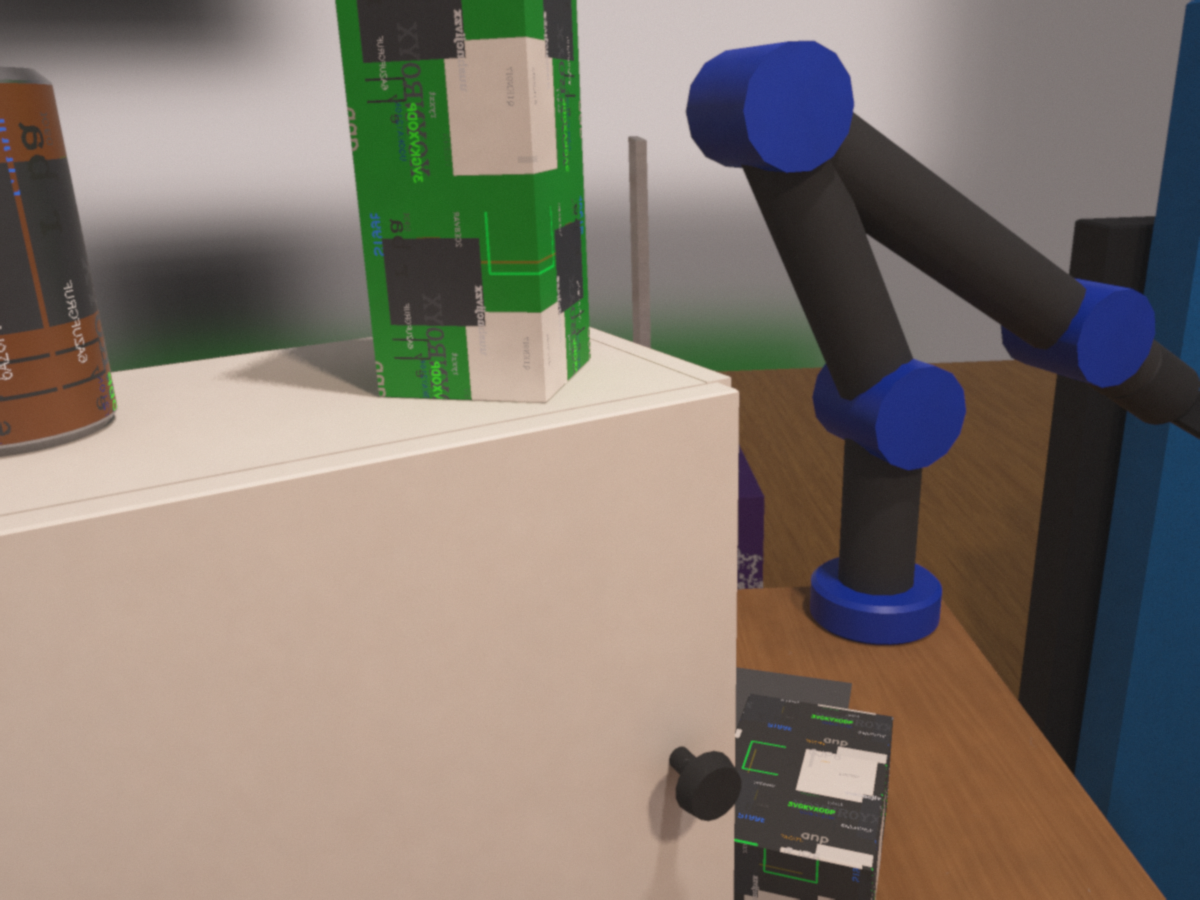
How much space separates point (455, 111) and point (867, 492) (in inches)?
20.77

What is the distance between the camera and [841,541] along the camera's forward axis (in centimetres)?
81.4

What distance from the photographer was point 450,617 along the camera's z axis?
34.4 cm

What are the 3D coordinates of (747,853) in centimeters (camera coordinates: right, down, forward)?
(7.4, 20.2, 49.4)

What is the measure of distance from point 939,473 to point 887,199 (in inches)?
123.47

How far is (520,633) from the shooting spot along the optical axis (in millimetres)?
360

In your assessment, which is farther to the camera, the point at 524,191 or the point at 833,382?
the point at 833,382

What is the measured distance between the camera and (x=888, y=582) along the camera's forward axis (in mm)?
794

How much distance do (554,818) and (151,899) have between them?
146mm

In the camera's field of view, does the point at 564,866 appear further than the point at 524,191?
Yes

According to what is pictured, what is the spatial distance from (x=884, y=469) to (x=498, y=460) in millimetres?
497

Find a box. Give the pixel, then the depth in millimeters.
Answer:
(809, 801), 520 millimeters

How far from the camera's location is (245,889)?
334 mm

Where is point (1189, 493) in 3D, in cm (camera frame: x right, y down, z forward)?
(84.0, 6.2, 140.9)

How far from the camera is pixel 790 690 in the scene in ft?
2.412

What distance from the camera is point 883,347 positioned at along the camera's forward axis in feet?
2.372

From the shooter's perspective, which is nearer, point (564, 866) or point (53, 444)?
point (53, 444)

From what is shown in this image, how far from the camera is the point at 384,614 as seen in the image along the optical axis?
0.331 m
